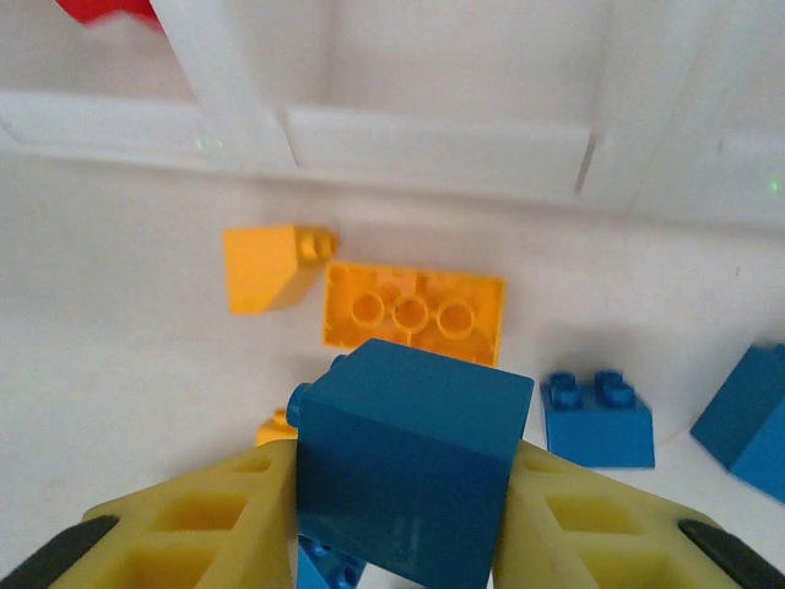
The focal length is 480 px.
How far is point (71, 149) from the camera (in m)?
0.183
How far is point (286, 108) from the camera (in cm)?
14.7
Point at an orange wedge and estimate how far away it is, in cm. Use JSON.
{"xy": [270, 266], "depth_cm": 17.1}
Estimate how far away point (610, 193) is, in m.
0.139
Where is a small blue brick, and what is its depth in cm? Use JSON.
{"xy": [597, 417], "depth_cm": 15.0}
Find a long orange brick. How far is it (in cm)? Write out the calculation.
Pixel: (413, 313)
Edges: (325, 302), (500, 321)
Apparent size = √((500 − 325)² + (321 − 302)²) = 176 px
Actual size ≈ 6.3 cm
Depth = focal length × actual size / apparent size = 480 × 6.3 / 176 = 17.2 cm
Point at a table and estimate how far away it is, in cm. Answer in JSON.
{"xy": [111, 368], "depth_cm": 23.0}
